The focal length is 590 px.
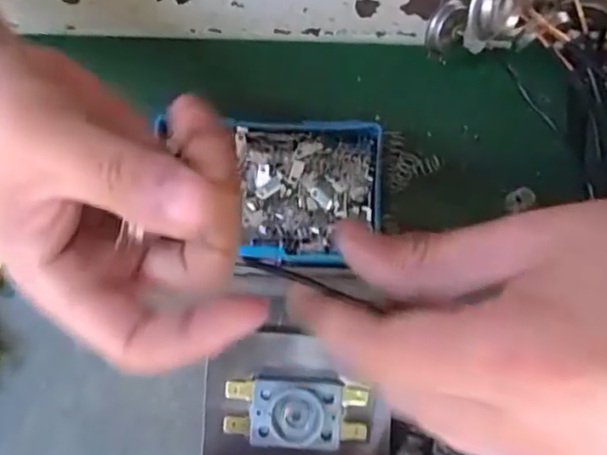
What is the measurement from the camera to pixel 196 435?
0.276m

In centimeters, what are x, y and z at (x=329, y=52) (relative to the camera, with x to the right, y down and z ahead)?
(1.4, -9.6, 32.4)

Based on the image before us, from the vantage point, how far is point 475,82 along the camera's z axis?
323mm

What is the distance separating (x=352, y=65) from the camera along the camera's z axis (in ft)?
1.065

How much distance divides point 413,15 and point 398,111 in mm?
52

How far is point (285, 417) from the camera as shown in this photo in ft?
0.795

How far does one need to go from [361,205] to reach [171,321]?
0.156 m

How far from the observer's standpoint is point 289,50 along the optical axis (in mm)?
321

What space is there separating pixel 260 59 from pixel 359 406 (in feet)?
0.609

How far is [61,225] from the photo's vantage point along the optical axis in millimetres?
172

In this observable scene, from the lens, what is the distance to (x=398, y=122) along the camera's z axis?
12.65 inches

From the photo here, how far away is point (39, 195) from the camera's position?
16.4 centimetres

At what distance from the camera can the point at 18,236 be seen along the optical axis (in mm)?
169

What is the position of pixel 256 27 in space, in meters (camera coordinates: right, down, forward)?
(-0.026, -0.109, 0.322)

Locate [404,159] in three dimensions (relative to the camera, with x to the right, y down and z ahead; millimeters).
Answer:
(51, -35, 301)

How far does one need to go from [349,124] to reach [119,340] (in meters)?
0.172

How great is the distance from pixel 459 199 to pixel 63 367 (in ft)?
0.712

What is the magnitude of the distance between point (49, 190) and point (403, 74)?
0.219 m
